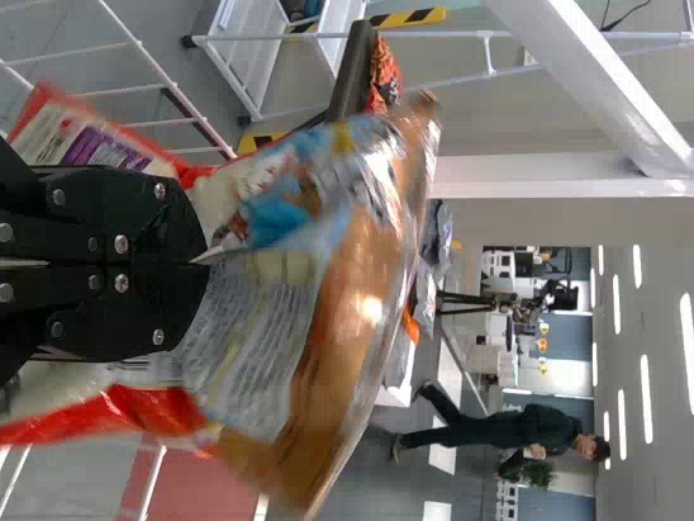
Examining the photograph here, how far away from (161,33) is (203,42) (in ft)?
0.490

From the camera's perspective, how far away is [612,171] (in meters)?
0.210

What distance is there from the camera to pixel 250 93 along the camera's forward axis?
2.037m

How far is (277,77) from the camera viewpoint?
2.183m

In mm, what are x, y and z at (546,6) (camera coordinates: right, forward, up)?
(61, 149, 78)

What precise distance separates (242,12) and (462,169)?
79.86 inches

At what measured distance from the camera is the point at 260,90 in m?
2.094

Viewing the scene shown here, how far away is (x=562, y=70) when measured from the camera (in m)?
0.168

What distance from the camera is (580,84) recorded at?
0.171 meters

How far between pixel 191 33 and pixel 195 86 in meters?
0.188

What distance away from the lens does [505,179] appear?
22.5 centimetres

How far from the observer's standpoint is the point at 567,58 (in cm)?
16.4

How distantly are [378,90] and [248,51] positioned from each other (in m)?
0.980

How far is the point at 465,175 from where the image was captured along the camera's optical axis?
0.236 m

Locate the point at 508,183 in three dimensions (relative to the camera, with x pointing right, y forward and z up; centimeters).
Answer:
(7.4, 22.5, 3.6)

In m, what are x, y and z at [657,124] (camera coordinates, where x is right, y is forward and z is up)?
(0.120, 0.185, 0.053)
